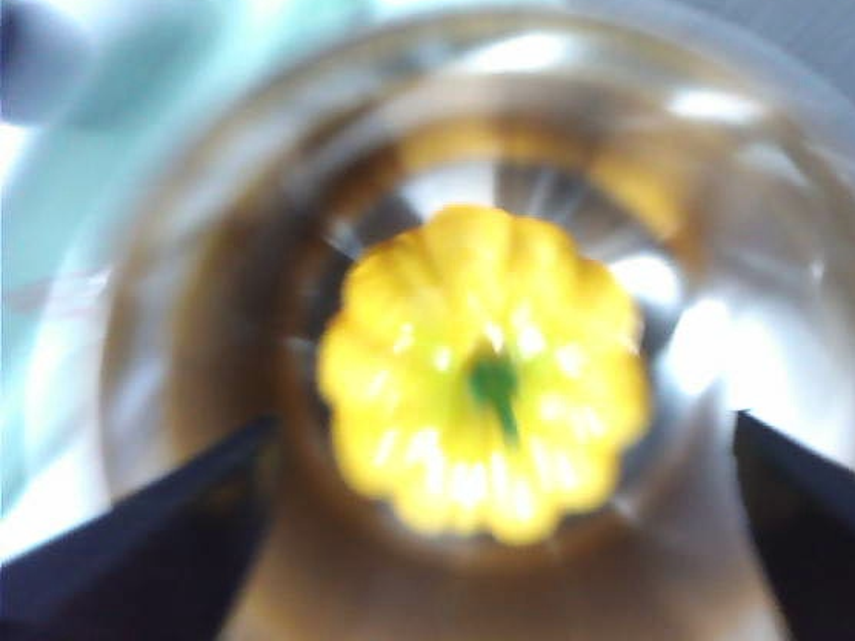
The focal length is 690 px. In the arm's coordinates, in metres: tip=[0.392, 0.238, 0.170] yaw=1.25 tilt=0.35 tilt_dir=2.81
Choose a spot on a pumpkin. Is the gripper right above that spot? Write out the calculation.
Pumpkin: at (485, 392)
Going straight down, the gripper lands at: (507, 399)
Error right in the picture ≈ -0.006 m
Error up in the picture ≈ 0.001 m
Picture right, in the arm's axes = (cos(yaw), sin(yaw)) = (cos(1.25), sin(1.25)) = (0.315, 0.949)
Picture up, in the arm's axes = (-sin(yaw), cos(yaw)) = (-0.949, 0.315)
Move = error right × picture right + error up × picture up = -0.006 × (0.315, 0.949) + 0.001 × (-0.949, 0.315) = (-0.003, -0.005) m
Target = tip + move = (0.392, 0.238) + (-0.003, -0.005) = (0.389, 0.233) m
Length of the move = √((-0.003)² + (-0.005)²) = 0.006 m
Lined up (within 0.02 m)? 0.006 < 0.02, so yes
